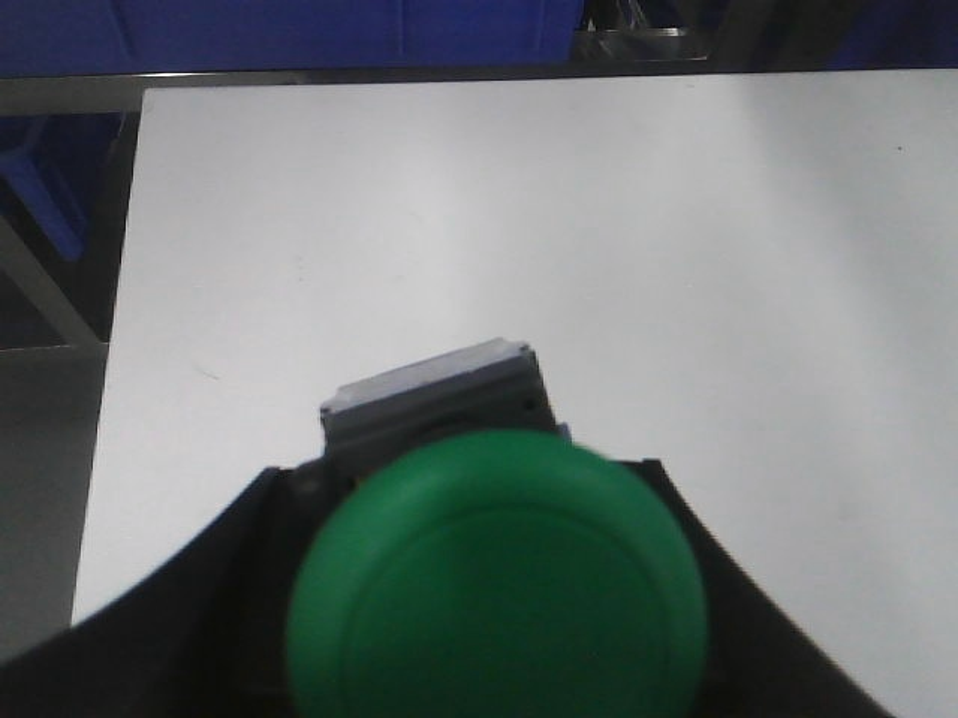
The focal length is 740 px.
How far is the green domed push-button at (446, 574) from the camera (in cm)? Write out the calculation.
Actual span: about 4.4 cm
Edges: (298, 574), (701, 574)
Span in pixels = 701 - 298 = 403 px
Distance = focal length * actual span / span in pixels = 740 * 4.4 / 403 = 8.1 cm
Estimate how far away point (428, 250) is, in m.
0.428
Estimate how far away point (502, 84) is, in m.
0.493
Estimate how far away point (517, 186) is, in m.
0.454
